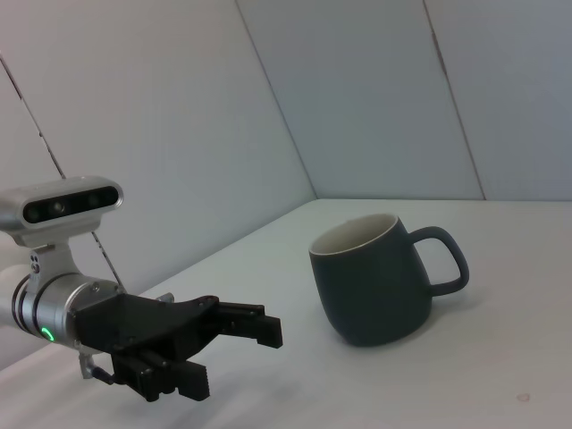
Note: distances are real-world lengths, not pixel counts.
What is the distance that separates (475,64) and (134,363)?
446 millimetres

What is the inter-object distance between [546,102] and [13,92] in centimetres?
66.2

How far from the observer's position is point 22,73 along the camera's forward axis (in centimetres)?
74.7

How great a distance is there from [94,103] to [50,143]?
0.09 meters

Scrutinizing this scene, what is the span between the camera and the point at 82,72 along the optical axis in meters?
0.79

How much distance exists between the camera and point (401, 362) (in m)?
0.41

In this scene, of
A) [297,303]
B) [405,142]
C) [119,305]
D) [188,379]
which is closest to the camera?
[188,379]

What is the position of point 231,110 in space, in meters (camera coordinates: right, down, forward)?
(-0.101, -0.177, 0.908)

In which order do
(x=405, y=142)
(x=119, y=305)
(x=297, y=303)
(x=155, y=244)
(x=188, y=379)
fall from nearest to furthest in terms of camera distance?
(x=188, y=379)
(x=119, y=305)
(x=297, y=303)
(x=405, y=142)
(x=155, y=244)

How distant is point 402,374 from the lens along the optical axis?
1.283 ft

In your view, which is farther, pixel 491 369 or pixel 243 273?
pixel 243 273

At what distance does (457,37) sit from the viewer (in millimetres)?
572

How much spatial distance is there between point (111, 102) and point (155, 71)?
0.08 meters

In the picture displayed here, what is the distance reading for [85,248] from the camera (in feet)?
2.66

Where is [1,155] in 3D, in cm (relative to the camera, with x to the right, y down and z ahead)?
(-39.4, -8.2, 74.1)

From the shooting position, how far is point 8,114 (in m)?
0.74

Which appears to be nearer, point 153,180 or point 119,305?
point 119,305

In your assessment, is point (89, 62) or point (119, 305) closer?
point (119, 305)

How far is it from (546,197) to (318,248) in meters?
0.27

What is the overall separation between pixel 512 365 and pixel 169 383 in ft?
0.73

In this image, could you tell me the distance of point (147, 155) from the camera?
2.762ft

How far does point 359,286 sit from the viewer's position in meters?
0.43

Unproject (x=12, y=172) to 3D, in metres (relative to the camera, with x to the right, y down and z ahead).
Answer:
(-0.384, -0.059, 0.750)
